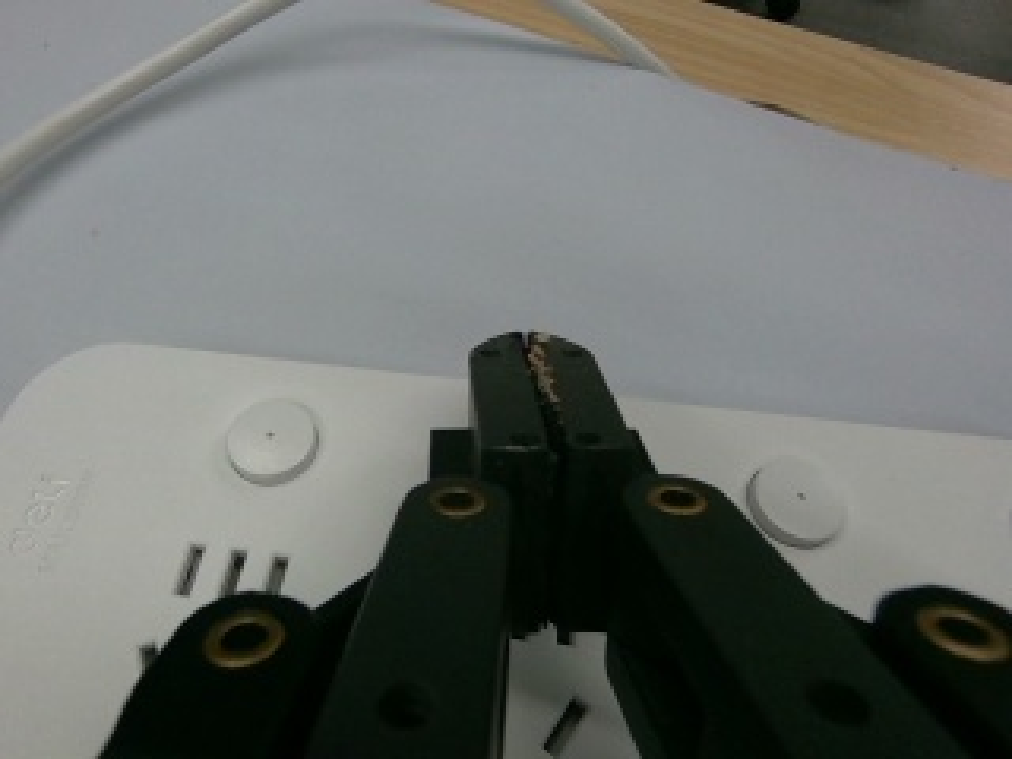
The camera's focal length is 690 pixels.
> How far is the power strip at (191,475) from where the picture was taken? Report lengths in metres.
I'd say 0.110 metres.
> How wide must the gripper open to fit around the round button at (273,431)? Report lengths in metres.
Just about 0.014 metres.
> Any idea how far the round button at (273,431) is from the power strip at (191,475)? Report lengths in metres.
About 0.014 metres.
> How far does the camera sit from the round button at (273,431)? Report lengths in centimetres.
Approximately 11.2 centimetres.
